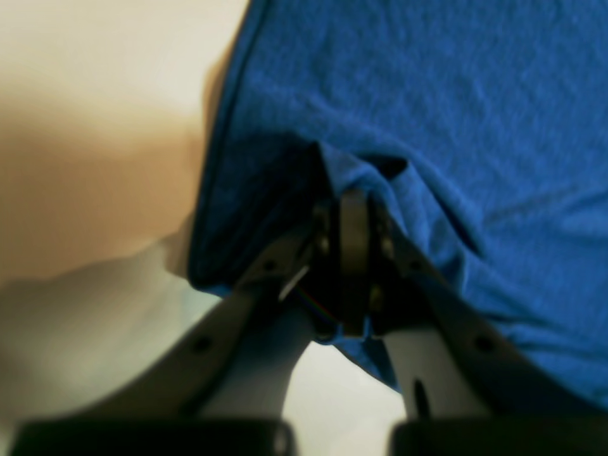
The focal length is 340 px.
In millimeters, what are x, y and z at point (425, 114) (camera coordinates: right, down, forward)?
(66, -61, 179)

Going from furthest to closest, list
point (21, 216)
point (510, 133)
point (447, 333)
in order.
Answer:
point (510, 133), point (21, 216), point (447, 333)

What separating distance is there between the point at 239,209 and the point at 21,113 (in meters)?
0.08

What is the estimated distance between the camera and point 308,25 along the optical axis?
0.16 m

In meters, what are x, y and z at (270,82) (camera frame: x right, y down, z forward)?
(-0.014, -0.064, 0.155)

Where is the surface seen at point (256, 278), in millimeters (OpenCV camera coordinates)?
(-11, 12, 86)

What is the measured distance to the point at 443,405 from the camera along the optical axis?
65mm

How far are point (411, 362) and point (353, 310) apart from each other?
24mm

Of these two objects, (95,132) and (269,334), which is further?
(95,132)

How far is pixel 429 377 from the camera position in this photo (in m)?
0.07

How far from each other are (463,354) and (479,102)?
17.1cm

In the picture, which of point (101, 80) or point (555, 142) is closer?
point (101, 80)

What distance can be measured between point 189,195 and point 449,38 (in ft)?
0.51

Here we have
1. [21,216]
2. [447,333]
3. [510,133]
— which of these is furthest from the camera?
[510,133]

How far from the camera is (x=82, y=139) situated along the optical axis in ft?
0.45

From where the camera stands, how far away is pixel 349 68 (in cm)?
16.7

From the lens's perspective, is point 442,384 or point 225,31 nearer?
point 442,384

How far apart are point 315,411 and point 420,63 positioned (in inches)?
7.32

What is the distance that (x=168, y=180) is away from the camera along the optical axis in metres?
0.15

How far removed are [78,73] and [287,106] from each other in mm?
76

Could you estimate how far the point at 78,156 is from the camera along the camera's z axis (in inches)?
5.44

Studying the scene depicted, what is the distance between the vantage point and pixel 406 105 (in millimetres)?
176

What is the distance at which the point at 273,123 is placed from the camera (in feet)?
0.51
